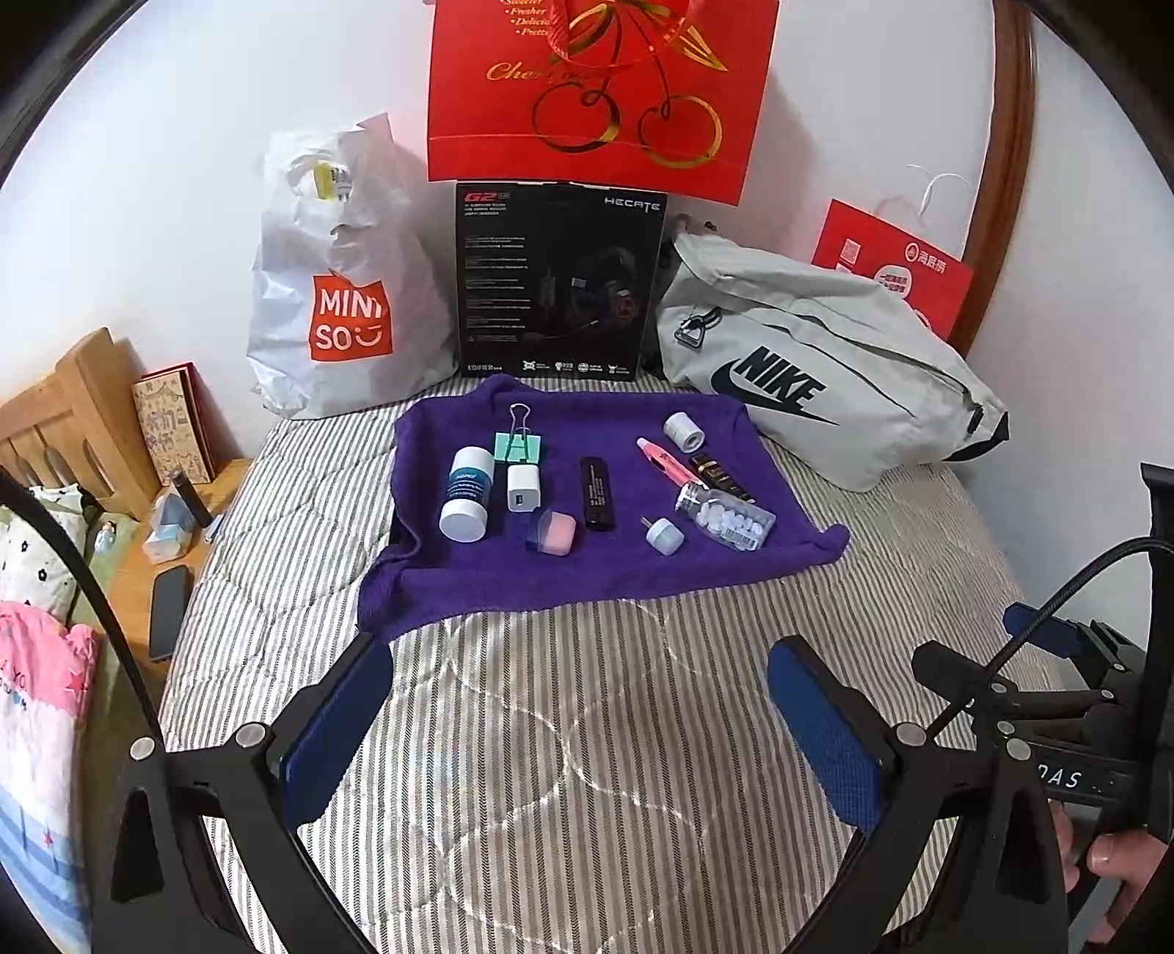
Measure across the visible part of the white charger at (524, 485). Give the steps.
Actual span ≈ 3.9 cm
Edge pixels: (524, 464), (524, 512)
Span in the image = 512 - 464 = 48 px
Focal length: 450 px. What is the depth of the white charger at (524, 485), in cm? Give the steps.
Depth = focal length · actual span / span in the image = 450 · 3.9 / 48 = 36.6 cm
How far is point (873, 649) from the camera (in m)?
0.306
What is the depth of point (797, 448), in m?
0.445
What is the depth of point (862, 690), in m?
0.280
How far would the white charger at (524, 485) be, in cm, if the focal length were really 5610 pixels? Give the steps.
Depth = focal length · actual span / span in the image = 5610 · 3.9 / 48 = 455.8 cm
